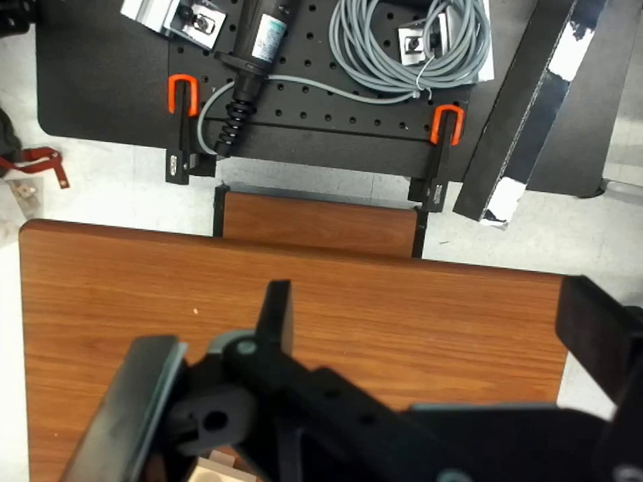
Is pixel (x=313, y=187) more distant from the camera than 200 centimeters? Answer yes or no.

No

Between pixel (x=76, y=335) and pixel (x=636, y=270), which is nearer the lens?

Pixel (x=76, y=335) is nearer the lens.

Estimate depth: pixel (x=61, y=442).

I'd estimate 58.1 centimeters.

